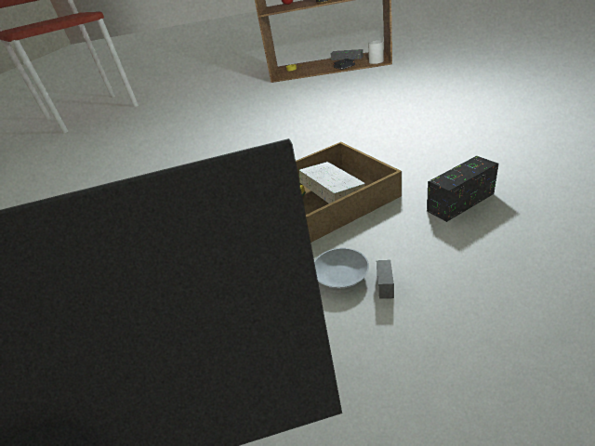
Measured in 3D, the distance from the surface at column 480, row 110 to the box at column 461, row 188 is 64cm.
The vector from the bowl at column 341, row 268 to the block at column 385, row 279 has a length of 12cm.
The block at column 385, row 279 is at a depth of 72cm.
In this image, the depth of the box at column 461, row 188 is roughly 86cm.
